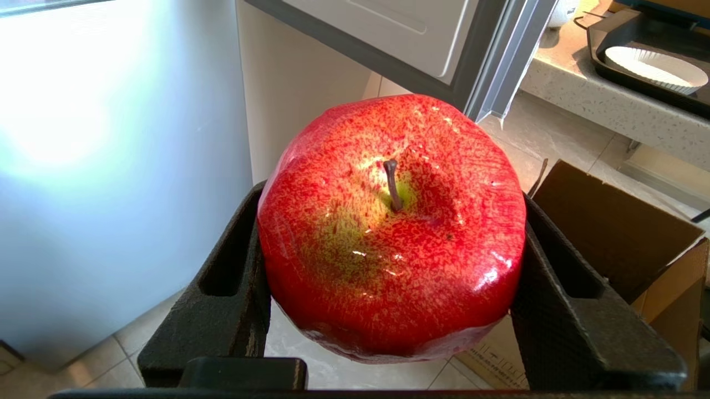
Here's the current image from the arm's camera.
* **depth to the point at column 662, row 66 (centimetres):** 44
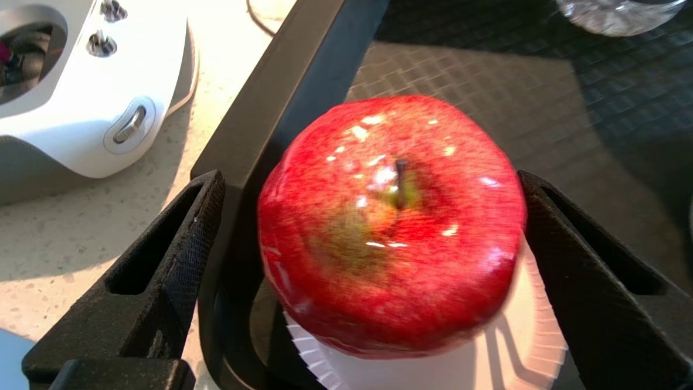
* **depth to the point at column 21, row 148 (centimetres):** 15
